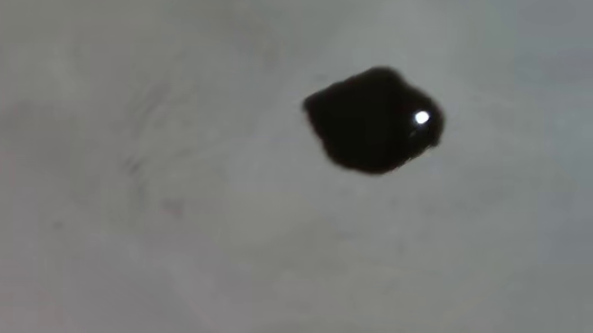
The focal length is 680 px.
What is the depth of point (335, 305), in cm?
29.5
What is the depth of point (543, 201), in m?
0.29
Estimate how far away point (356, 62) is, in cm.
33.9
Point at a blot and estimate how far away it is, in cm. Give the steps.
Position in the image: (372, 120)
Endpoints: (322, 147), (426, 95)
Size in pixels = √((426 − 322)² + (147 − 95)²) = 116 px
Physical size ≈ 5.5 cm
Distance from the camera = focal length × physical size / size in pixels = 680 × 5.5 / 116 = 32.2 cm
